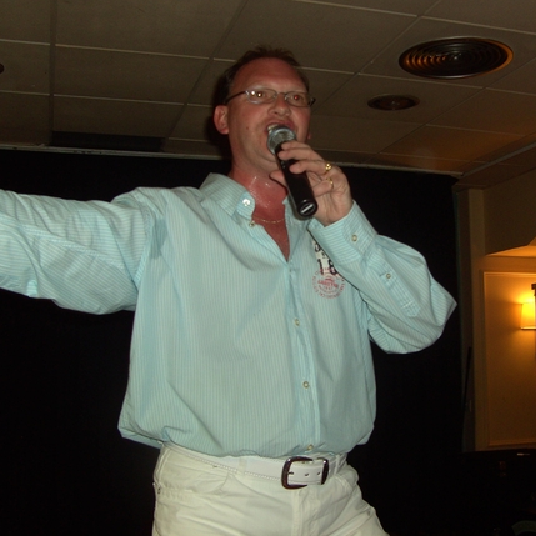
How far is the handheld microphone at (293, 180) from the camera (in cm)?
136.3
